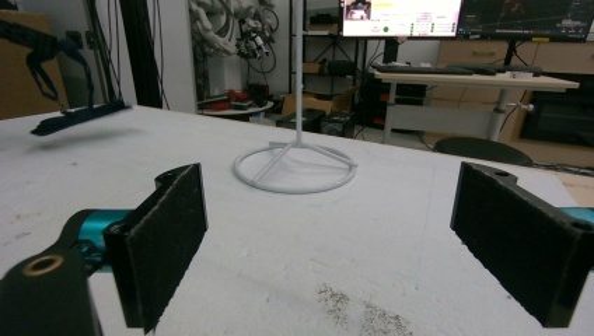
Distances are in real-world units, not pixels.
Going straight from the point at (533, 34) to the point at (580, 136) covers 3.6 feet.
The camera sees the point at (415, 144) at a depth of 8.5 feet.
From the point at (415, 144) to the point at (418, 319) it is 8.7 feet.
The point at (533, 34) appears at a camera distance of 4.7 feet.
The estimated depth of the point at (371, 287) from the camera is 0.6 feet.
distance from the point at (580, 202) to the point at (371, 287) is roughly 0.8 feet
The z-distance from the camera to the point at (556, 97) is 6.7 feet.
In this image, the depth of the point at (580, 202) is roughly 0.9 feet.
